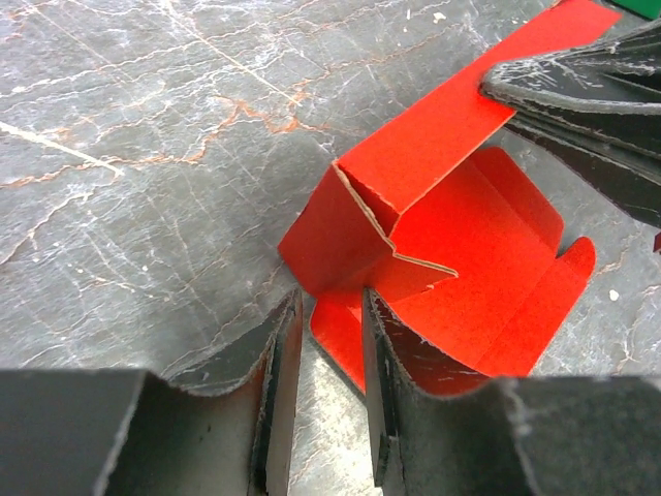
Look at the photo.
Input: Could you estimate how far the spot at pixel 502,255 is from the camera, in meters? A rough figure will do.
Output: about 0.22 meters
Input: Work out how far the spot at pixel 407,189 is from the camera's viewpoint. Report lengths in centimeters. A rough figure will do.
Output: about 11 centimeters
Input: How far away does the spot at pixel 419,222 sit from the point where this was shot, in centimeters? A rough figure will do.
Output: about 21 centimeters
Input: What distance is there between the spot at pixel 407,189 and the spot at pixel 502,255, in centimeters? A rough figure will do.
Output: about 13 centimeters
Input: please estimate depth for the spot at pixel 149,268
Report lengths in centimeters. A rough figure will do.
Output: about 16 centimeters
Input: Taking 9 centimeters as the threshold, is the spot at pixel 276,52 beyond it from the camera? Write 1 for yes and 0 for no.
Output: 1
